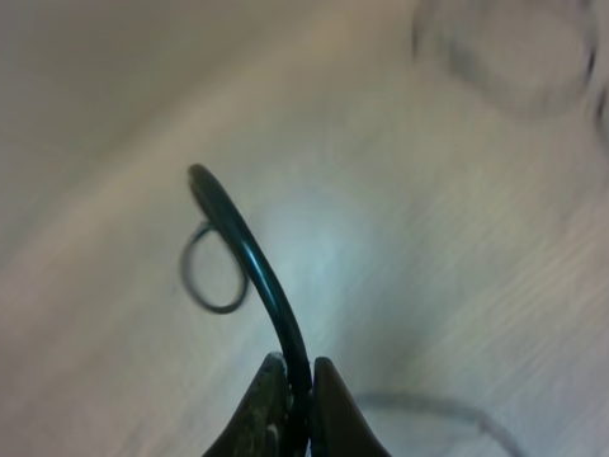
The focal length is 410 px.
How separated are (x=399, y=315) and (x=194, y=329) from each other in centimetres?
21.0

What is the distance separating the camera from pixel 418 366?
397 millimetres

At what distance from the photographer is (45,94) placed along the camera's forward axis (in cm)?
35.6

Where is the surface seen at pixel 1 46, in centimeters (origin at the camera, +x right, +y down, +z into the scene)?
(-22.5, -13.5, 30.4)

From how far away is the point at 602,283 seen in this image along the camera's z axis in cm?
39.4

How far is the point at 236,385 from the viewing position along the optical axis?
412 mm

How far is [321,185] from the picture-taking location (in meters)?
0.448

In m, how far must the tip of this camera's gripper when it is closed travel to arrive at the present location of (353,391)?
0.330

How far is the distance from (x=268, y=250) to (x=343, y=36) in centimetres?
27.0

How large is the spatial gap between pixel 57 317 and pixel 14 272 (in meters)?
0.079

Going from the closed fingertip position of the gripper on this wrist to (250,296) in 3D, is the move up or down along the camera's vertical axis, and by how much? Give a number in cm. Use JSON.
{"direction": "down", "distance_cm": 3.6}

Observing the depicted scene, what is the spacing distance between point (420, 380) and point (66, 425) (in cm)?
36.1

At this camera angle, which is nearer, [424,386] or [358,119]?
[424,386]

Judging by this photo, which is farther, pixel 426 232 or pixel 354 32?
pixel 354 32

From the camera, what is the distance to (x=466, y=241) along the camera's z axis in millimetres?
417

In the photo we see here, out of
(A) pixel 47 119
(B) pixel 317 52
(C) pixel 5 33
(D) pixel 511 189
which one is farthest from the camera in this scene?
(B) pixel 317 52

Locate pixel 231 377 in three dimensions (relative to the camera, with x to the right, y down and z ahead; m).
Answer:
(-0.073, 0.150, 0.414)

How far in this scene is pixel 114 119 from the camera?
0.430 m

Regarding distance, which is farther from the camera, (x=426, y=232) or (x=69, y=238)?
(x=69, y=238)

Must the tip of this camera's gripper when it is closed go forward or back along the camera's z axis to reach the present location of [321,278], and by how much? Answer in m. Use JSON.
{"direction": "forward", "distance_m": 0.331}

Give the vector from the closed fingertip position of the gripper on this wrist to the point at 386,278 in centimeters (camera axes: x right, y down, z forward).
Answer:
(8.3, 1.6, 32.3)

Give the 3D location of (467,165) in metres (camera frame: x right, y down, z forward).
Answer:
(0.174, -0.067, 0.434)

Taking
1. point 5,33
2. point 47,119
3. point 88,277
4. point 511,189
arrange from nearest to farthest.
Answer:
point 5,33 → point 47,119 → point 511,189 → point 88,277

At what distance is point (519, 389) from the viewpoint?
382 millimetres

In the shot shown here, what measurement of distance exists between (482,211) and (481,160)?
56mm

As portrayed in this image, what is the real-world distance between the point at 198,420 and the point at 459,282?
0.294 metres

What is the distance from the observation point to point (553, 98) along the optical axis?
1.446ft
